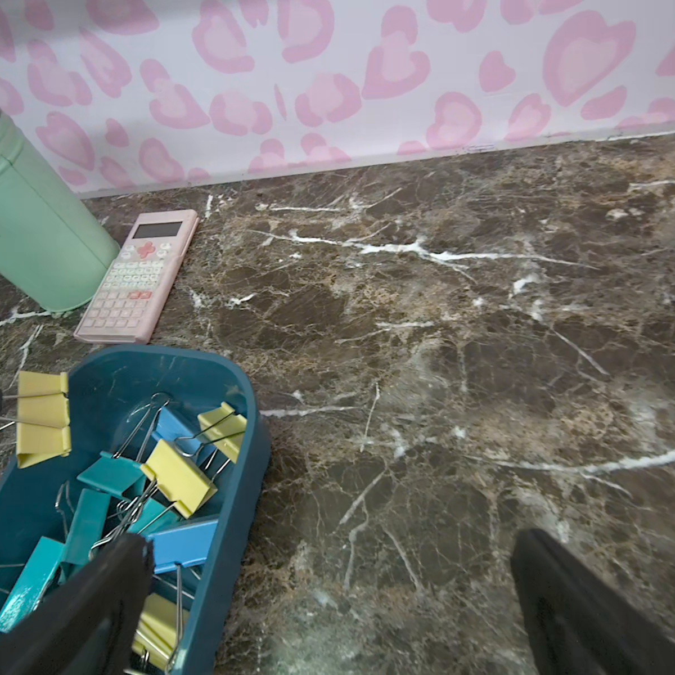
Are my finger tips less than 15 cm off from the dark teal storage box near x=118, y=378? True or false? false
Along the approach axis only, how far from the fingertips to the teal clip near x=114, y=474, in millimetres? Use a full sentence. The axial distance from the jaws to the teal clip near x=114, y=474 is 148 mm.
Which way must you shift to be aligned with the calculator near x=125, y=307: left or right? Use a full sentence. The calculator near x=125, y=307 is positioned to the gripper's left.
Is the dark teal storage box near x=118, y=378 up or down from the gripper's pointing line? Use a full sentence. For pointing at the dark teal storage box near x=118, y=378, the required vertical shift in the gripper's frame is down.
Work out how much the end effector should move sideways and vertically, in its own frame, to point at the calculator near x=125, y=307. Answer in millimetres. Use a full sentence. To line the gripper up with the calculator near x=125, y=307 in its own frame, it should move 203 mm left and 55 mm down.
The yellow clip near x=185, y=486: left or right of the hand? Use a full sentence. With the gripper as reference, the yellow clip near x=185, y=486 sits to the left.
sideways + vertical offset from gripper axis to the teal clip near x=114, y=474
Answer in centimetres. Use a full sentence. The alignment correction needed for the teal clip near x=114, y=474 in the gripper's own frame is 16 cm left and 12 cm down.
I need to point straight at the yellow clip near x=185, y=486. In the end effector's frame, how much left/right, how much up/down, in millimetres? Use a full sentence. The sideways and vertical offset from the gripper's axis to the yellow clip near x=185, y=486 is 99 mm left and 117 mm down.
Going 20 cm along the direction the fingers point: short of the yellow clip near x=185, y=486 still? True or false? false
